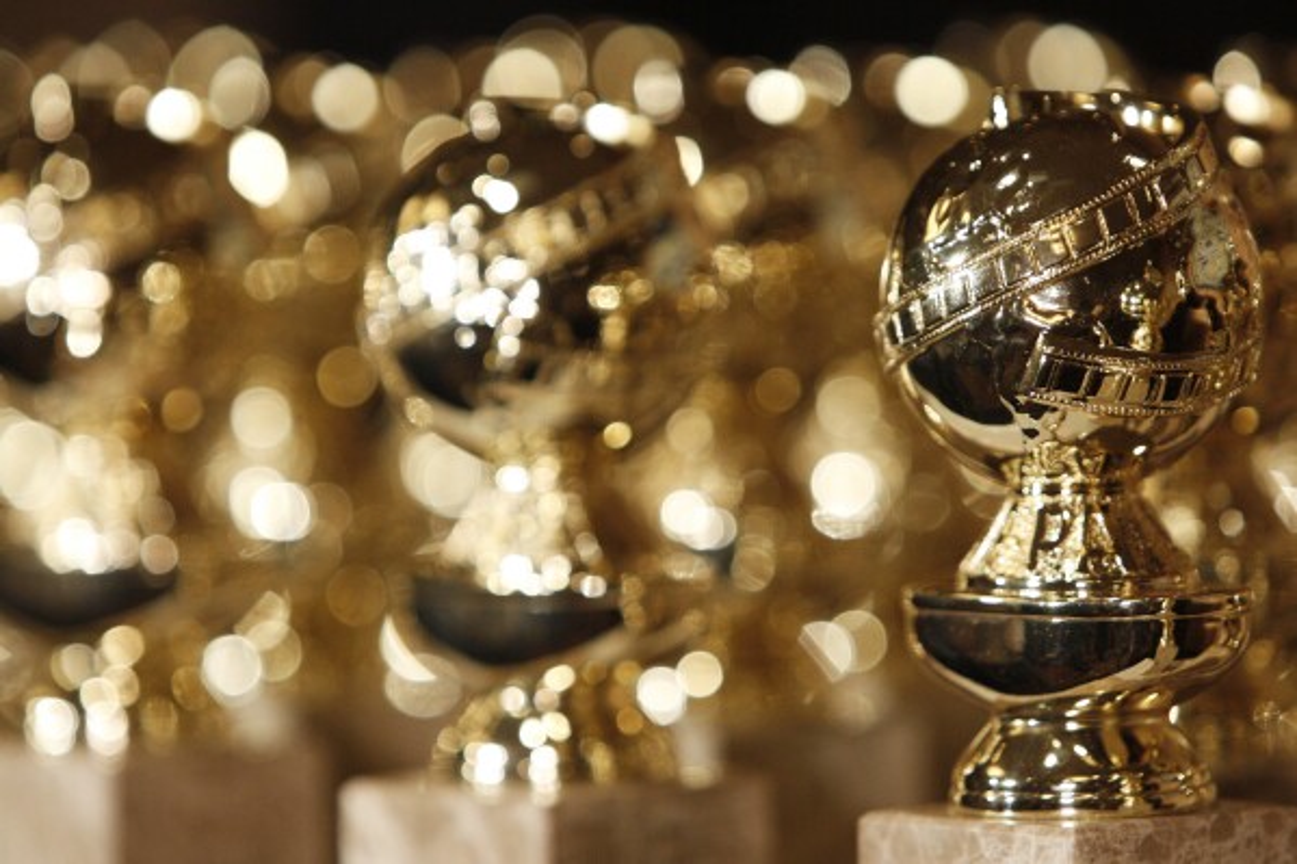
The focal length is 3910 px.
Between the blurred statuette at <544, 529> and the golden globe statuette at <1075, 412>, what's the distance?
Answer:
about 20.3 centimetres
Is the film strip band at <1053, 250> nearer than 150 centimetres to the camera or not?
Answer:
yes
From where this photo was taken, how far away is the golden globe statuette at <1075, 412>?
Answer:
about 84.5 centimetres
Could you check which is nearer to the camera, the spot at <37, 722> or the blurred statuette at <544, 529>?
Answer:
the blurred statuette at <544, 529>
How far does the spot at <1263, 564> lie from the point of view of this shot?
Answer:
about 101.6 centimetres
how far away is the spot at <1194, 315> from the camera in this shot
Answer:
about 84.2 centimetres
